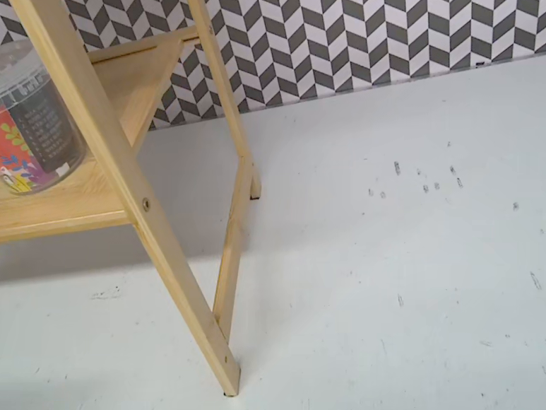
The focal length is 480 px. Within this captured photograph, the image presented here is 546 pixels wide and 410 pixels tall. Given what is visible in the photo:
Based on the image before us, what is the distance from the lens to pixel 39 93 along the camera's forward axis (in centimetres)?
25.8

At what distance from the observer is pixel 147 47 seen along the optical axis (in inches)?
15.52

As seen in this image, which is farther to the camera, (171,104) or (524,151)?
(171,104)

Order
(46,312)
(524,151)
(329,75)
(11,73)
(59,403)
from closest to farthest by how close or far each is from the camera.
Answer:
(11,73) < (59,403) < (46,312) < (524,151) < (329,75)

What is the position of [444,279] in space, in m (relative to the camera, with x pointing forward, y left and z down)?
(0.383, -0.132, 0.053)

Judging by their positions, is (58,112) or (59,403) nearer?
(58,112)

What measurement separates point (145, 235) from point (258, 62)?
0.447 metres

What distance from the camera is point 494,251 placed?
0.395 metres

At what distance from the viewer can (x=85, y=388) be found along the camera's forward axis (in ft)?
1.208

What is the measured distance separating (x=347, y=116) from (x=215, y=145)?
0.534 ft

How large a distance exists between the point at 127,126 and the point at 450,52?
0.479 meters

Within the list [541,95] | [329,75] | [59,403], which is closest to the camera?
[59,403]

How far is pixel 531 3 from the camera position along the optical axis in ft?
1.913

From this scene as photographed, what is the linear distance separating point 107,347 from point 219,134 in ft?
0.965

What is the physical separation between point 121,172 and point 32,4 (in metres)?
0.078

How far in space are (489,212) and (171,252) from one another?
0.291m

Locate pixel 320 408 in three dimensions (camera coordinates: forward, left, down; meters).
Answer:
(0.327, -0.031, 0.127)

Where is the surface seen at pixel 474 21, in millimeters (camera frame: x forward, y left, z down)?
(599, -246, -213)

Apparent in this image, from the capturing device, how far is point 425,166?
48.3cm

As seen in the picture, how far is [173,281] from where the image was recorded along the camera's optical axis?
0.269m

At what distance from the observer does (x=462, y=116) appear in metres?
0.530

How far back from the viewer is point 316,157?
0.531 meters

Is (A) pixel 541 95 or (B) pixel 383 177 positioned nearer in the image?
(B) pixel 383 177
